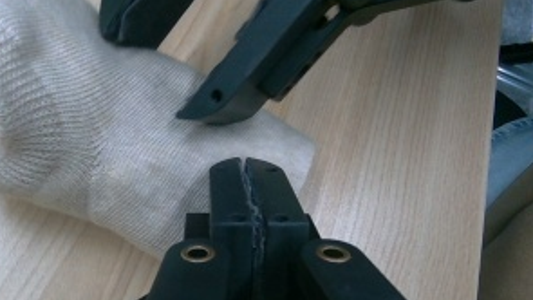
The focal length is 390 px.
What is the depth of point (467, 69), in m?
0.166
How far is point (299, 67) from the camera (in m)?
0.094
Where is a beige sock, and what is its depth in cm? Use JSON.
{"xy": [80, 147], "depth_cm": 9.8}
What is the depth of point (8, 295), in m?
0.106
